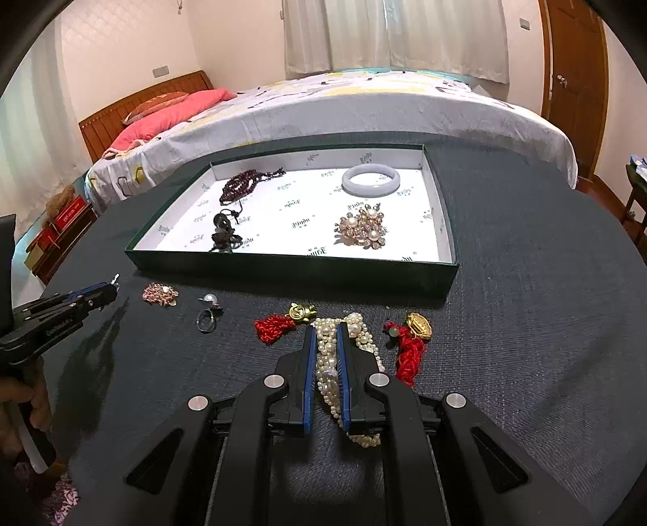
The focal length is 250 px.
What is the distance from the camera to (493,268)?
17.0 cm

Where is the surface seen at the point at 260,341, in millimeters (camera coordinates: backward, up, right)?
(-160, -48, -45)

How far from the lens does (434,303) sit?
15.9 cm

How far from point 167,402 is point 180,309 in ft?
0.277

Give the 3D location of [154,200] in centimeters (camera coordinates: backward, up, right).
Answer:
(-38.2, 13.6, -33.4)

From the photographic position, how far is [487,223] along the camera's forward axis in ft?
0.680

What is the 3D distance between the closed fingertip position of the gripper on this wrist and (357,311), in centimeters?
4.2

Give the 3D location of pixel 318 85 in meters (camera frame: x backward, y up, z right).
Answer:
(-0.800, 0.749, -0.036)

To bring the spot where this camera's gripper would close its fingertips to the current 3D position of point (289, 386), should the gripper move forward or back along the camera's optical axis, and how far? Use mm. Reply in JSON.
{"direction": "back", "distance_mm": 53}

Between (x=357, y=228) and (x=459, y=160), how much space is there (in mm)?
262

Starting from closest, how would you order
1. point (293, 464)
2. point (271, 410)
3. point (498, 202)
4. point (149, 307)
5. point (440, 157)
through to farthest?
point (271, 410), point (293, 464), point (149, 307), point (498, 202), point (440, 157)

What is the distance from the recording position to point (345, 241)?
0.693 feet

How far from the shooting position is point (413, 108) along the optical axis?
1.338 feet

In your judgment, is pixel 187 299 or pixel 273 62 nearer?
pixel 187 299

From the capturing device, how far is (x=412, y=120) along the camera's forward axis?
42.2 cm

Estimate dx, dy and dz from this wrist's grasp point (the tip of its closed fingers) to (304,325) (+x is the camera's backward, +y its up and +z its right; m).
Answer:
(-0.035, 0.000, -0.016)

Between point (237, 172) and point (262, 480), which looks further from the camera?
point (237, 172)

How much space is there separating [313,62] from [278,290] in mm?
1940

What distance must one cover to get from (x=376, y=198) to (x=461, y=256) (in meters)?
0.110

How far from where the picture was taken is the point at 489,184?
0.262m

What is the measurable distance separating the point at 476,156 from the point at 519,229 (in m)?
0.215

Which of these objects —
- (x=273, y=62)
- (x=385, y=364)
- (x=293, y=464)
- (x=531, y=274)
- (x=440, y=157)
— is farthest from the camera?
(x=273, y=62)

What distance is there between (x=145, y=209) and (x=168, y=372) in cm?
36.5

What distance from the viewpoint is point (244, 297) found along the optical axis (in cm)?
18.8

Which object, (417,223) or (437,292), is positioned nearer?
(437,292)

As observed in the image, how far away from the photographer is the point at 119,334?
17.8 centimetres

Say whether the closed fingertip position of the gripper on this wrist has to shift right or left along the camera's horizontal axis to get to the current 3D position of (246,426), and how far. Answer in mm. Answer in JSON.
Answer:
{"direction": "left", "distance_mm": 23}
